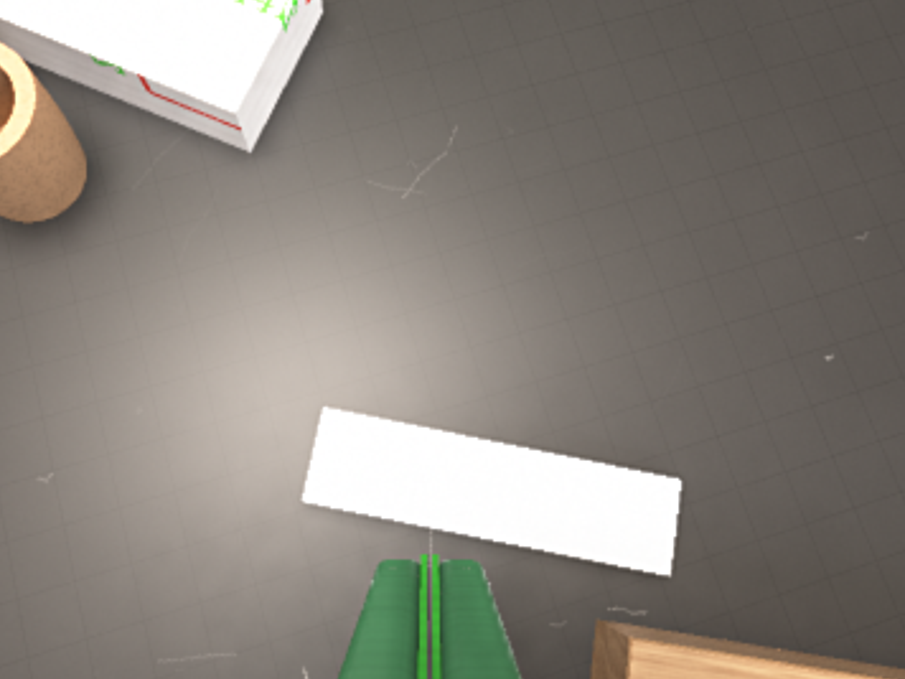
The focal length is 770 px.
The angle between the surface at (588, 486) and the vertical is 90 deg.
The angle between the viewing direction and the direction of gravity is 13 deg.
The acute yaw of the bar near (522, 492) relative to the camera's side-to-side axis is 11 deg.
